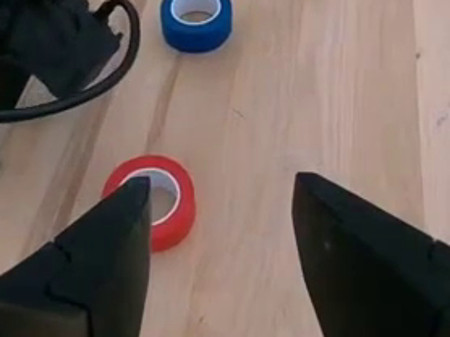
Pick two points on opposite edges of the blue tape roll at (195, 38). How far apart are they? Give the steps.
Real span ~ 5.9 cm
Edge pixels: (161, 17), (232, 17)
Apparent span = 232 - 161 = 71 px
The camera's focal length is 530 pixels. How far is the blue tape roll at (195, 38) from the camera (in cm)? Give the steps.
Distance = focal length * real span / apparent span = 530 * 5.9 / 71 = 44.0 cm
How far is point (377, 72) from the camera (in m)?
0.415
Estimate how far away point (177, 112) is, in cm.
41.0
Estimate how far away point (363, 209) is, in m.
0.086
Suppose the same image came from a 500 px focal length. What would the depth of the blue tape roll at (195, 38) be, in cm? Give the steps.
Distance = focal length * real span / apparent span = 500 * 5.9 / 71 = 41.5 cm
